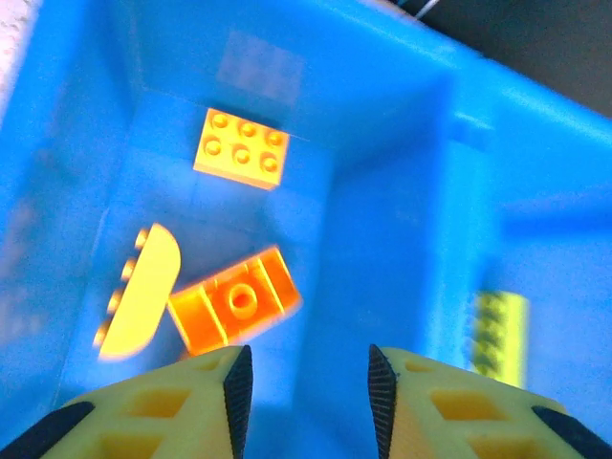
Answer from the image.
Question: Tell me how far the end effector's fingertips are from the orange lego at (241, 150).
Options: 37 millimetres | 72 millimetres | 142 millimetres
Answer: 142 millimetres

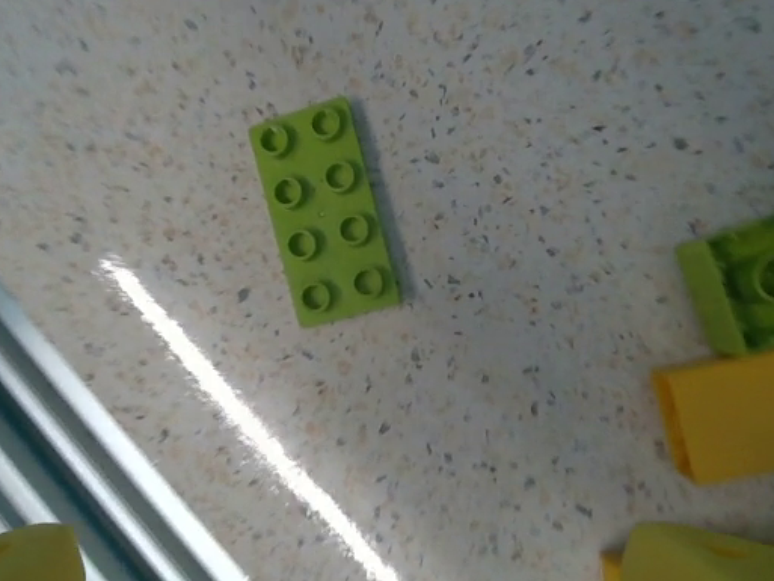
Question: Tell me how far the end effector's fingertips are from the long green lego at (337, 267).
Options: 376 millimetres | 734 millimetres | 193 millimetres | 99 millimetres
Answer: 99 millimetres

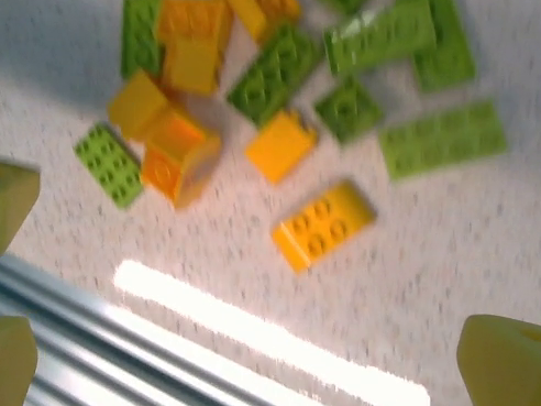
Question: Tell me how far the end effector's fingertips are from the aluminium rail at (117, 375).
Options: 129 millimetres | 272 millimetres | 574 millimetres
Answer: 272 millimetres

